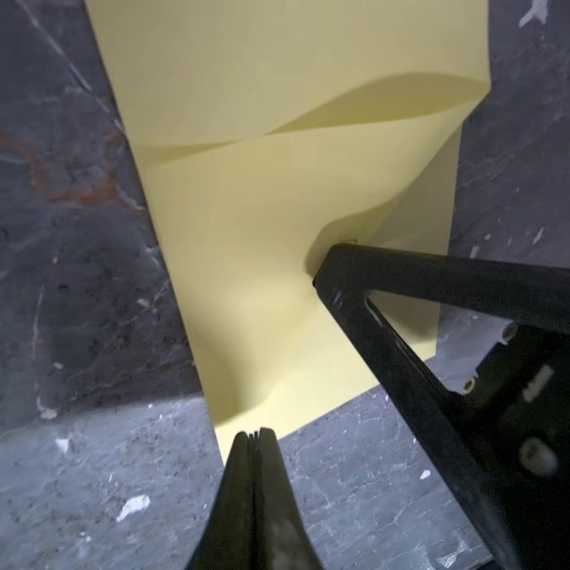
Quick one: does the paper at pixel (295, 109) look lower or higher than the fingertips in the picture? The paper at pixel (295, 109) is higher in the picture.
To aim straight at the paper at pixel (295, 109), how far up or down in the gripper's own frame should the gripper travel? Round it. 9 cm up relative to the gripper axis.
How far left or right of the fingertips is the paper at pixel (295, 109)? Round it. Best guess: 1 cm right.
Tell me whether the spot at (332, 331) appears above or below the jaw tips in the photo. The spot at (332, 331) appears above the jaw tips in the photo.
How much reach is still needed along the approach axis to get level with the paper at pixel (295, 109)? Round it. Estimated 3 cm.
